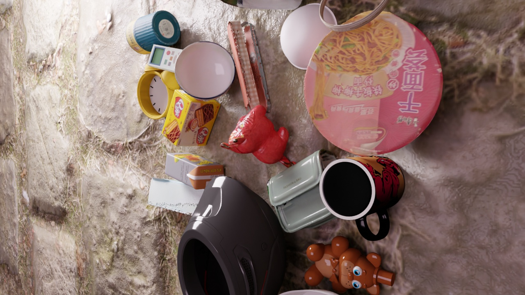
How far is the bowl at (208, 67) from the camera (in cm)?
75.8
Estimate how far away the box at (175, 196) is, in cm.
86.5
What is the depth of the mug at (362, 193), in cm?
52.7
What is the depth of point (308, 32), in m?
0.61
